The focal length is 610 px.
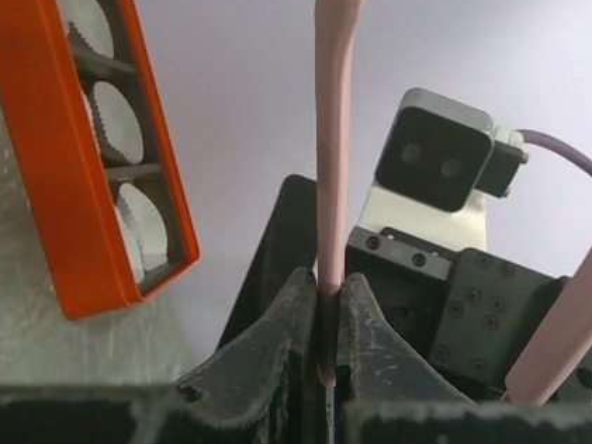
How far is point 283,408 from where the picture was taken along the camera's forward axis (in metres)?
0.07

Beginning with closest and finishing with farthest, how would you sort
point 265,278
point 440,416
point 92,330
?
point 440,416 → point 265,278 → point 92,330

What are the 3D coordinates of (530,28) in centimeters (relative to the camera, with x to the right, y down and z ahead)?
(30.2, -24.9, 74.7)

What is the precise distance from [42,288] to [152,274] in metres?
0.14

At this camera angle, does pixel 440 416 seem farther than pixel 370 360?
No

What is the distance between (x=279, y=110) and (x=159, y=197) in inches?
8.00

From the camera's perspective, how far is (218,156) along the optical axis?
790mm

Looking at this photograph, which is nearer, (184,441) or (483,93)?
(184,441)

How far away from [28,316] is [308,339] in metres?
0.40

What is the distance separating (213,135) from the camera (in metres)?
0.79

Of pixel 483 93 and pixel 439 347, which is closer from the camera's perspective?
pixel 439 347

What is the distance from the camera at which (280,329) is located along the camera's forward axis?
0.339ft

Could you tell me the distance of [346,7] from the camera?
0.10 meters

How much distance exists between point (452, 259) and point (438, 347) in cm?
3.9

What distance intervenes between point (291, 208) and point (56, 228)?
1.031ft

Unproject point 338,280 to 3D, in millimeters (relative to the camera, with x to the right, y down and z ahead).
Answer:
(9, 12, 130)

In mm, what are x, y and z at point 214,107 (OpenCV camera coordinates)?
(-102, -147, 788)

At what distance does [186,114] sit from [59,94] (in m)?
0.33

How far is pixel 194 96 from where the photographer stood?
31.09 inches

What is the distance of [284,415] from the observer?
0.218 ft

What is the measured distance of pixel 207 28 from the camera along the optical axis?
78.5 centimetres

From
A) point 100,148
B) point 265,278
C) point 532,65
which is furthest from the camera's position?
point 532,65

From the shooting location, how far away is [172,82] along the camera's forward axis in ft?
2.60
